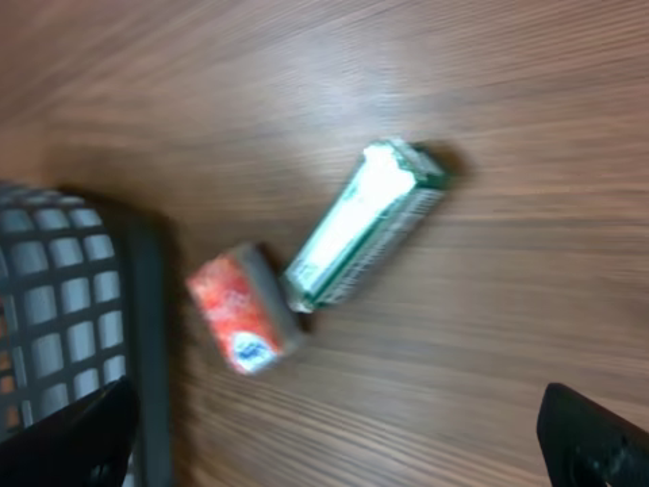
Can I get the width of the narrow green box, in inches?
Around 1.5 inches.

